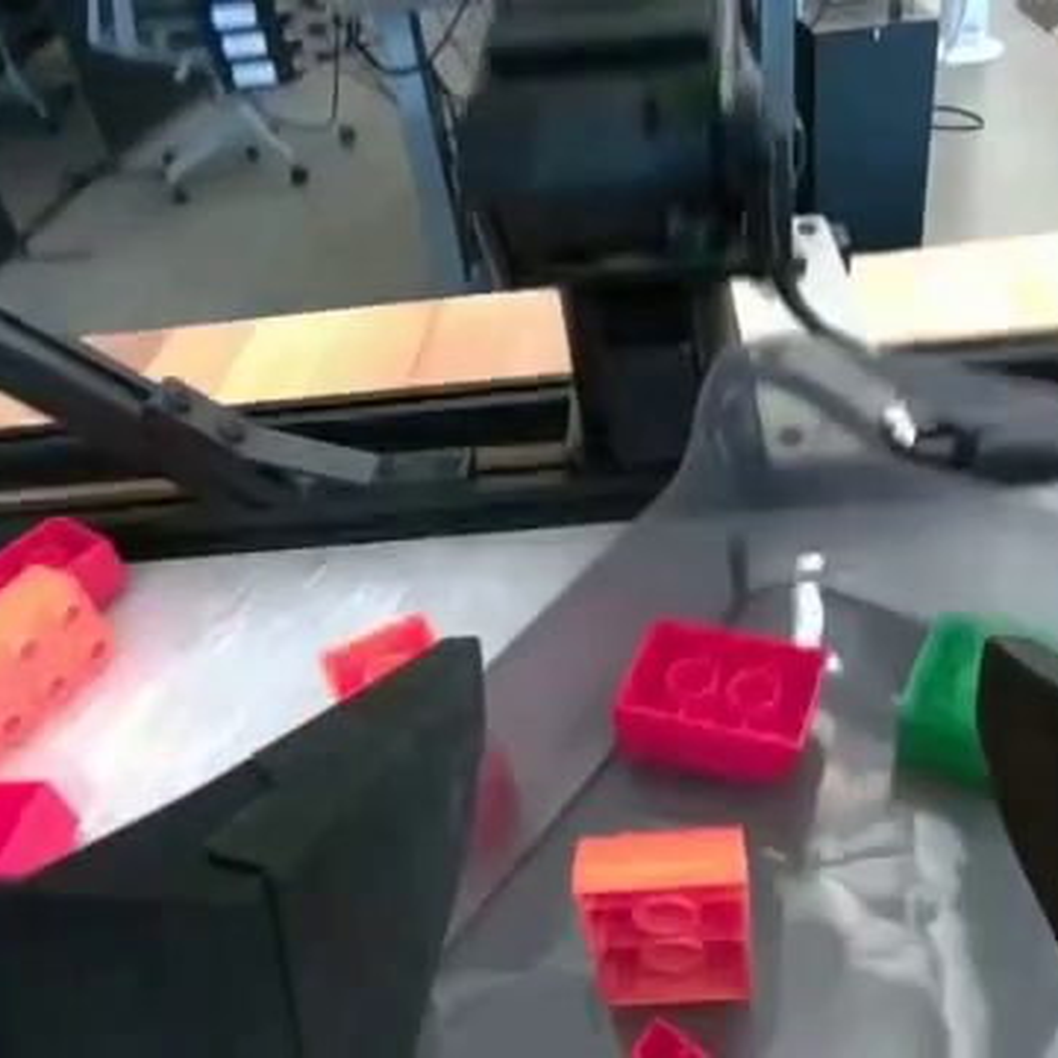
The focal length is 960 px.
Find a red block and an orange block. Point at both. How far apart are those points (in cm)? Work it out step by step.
Red block: at (721, 700), depth ≈ 23.8 cm
Orange block: at (662, 897), depth ≈ 17.5 cm
Gap across the image ≈ 3.0 cm
Depth gap = 23.8 - 17.5 = 6.3 cm
Total distance = sqrt(gap across the image^2 + depth gap^2) = sqrt(3.0^2 + 6.3^2) = 7.0 cm
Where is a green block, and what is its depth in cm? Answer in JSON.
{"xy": [950, 695], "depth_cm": 23.7}
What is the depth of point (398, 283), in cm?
228.7
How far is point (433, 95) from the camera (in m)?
1.591
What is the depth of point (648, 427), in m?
0.312
